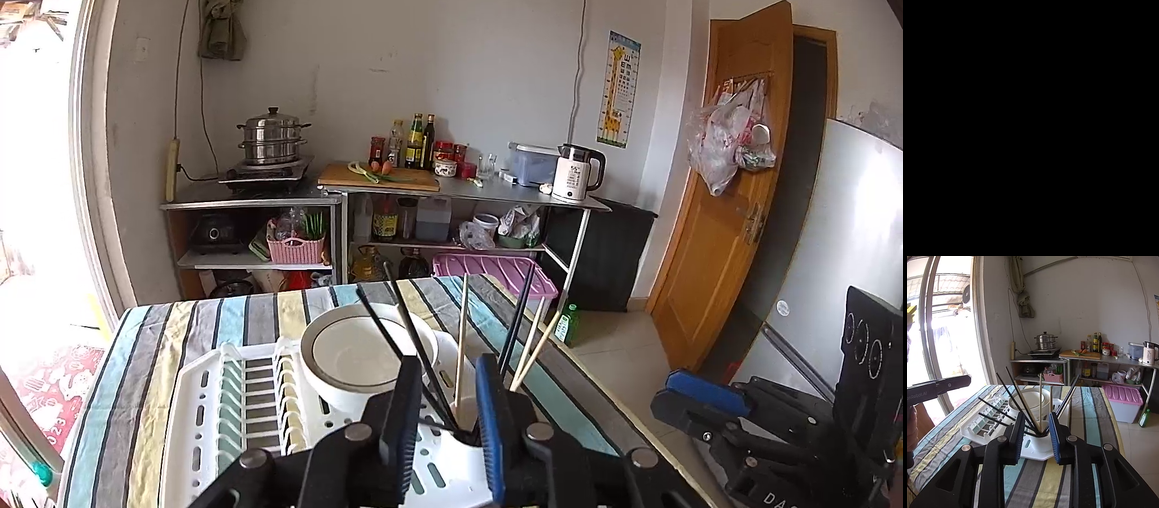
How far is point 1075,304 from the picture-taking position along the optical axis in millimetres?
1285

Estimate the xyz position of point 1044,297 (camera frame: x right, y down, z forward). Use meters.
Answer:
(0.167, -1.235, 1.415)

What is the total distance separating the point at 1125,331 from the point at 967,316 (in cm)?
318.4

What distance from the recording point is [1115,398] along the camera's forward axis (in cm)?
106.1

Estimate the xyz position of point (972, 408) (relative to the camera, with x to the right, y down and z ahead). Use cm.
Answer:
(-30.9, 13.0, 54.5)

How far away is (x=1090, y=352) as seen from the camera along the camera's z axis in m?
1.259

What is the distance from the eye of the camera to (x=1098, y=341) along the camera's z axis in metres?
1.285

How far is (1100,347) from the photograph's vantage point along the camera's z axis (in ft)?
4.276

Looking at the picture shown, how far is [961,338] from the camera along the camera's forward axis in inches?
99.14

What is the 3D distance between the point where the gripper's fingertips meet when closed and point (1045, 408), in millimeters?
250

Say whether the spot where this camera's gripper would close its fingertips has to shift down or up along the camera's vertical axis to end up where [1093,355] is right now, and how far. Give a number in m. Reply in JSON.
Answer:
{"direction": "up", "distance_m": 0.319}

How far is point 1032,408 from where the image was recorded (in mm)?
366

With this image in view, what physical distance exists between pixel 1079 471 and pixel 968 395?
8.521 feet

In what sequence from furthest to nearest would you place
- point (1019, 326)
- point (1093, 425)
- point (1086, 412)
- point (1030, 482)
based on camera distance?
point (1019, 326) → point (1086, 412) → point (1093, 425) → point (1030, 482)

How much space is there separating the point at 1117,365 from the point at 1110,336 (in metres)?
0.401

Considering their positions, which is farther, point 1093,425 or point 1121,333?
point 1121,333

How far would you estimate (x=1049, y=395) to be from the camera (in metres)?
0.421

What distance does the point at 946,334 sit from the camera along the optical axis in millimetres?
2024

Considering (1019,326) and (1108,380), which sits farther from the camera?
(1019,326)

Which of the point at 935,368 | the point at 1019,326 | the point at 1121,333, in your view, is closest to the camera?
the point at 935,368

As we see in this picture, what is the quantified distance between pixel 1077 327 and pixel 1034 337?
674mm

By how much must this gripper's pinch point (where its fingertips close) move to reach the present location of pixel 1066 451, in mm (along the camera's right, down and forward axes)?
(19, 6, -59)

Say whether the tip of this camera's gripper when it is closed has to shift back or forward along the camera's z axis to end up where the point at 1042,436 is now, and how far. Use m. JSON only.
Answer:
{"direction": "forward", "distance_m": 0.137}

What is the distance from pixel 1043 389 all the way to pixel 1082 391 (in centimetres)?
23.4

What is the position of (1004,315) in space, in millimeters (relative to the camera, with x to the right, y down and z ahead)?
(-361, -847, 1319)

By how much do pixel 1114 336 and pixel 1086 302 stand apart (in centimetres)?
57.6

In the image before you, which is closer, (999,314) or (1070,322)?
(999,314)
